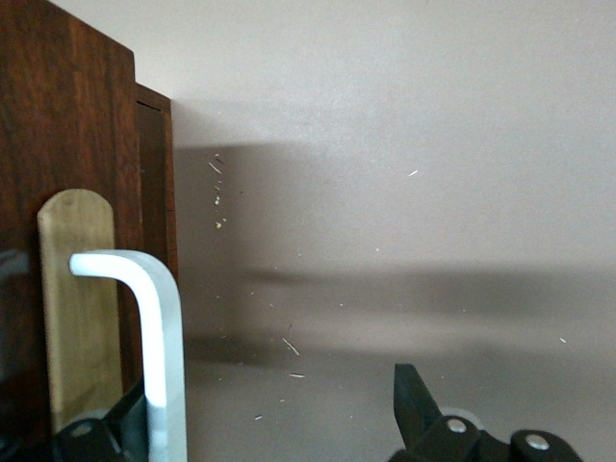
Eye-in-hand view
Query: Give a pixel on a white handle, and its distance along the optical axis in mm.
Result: (x=159, y=318), 118 millimetres
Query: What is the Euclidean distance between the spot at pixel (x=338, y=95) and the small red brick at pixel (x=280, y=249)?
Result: I can't see the small red brick here.
